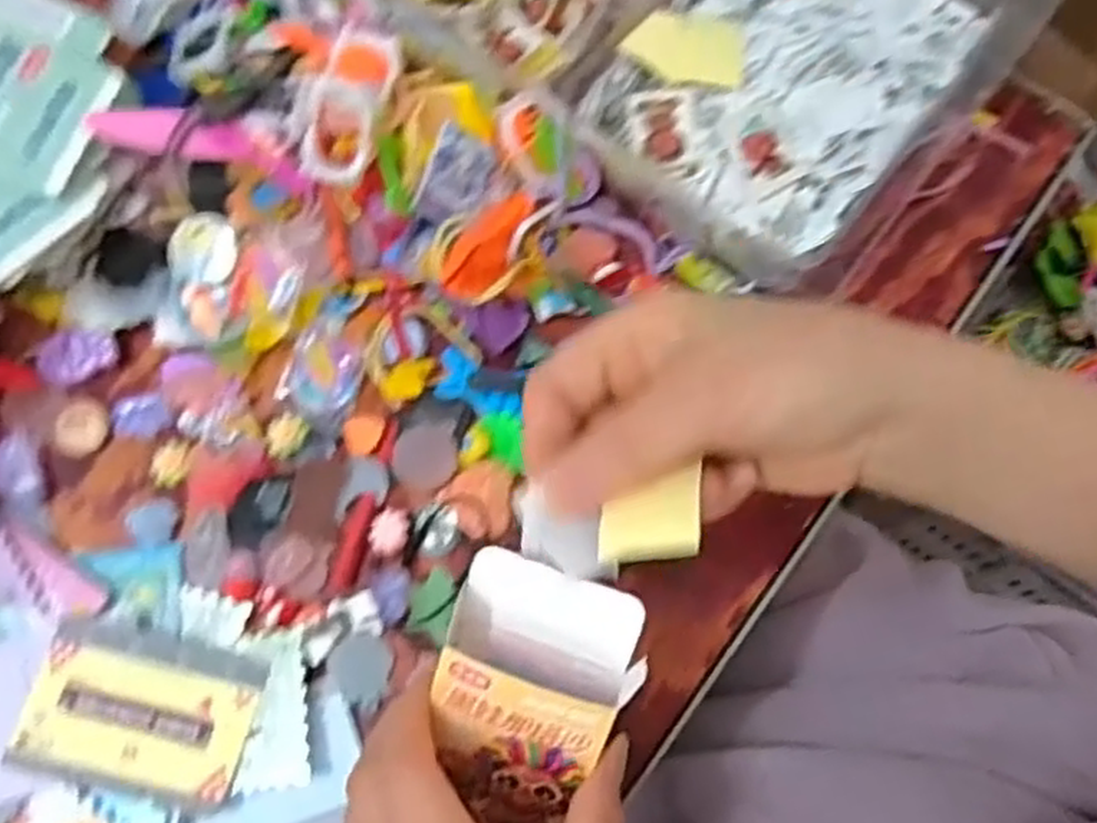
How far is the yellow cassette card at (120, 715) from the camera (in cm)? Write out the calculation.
Edge pixels: (32, 683), (248, 740)
True size ≈ 9.2 cm
Size in the image = √((248 - 32)² + (740 - 683)²) = 223 px
Focal length ≈ 880 px
Depth = focal length × true size / size in the image = 880 × 9.2 / 223 = 36.3 cm
